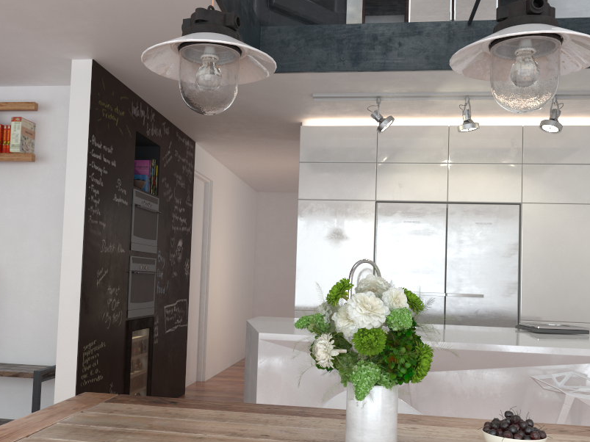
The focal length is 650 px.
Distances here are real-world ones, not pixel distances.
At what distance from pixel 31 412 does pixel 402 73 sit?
3449 mm

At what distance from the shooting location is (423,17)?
4128 mm

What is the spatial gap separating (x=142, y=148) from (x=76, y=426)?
3.96 metres

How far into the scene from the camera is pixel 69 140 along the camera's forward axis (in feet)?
13.4

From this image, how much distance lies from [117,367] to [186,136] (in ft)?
8.14

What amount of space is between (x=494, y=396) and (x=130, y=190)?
2.88m

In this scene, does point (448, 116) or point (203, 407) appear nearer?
point (203, 407)

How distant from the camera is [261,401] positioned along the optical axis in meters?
3.39

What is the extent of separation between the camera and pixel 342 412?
2.09 meters

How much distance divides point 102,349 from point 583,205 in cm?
375

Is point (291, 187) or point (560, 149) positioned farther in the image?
point (291, 187)

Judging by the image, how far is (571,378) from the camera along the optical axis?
3.26 meters

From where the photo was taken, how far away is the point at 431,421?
79.4 inches

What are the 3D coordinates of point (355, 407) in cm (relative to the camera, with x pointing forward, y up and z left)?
(162, -47, -15)

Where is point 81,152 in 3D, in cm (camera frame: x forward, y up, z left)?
(406, 43, 135)

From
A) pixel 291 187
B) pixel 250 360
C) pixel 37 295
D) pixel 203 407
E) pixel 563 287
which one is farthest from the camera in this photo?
pixel 291 187

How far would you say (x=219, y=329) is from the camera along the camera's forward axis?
7773 millimetres

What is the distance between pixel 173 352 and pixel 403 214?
242 centimetres

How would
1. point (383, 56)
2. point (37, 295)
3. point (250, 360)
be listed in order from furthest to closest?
1. point (37, 295)
2. point (383, 56)
3. point (250, 360)

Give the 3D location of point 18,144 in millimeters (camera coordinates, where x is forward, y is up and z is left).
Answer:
(4480, 536, 1926)

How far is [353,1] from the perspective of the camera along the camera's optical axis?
3.90 meters

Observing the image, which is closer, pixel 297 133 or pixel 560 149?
pixel 560 149

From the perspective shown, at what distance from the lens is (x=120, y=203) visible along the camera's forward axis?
4.58 meters
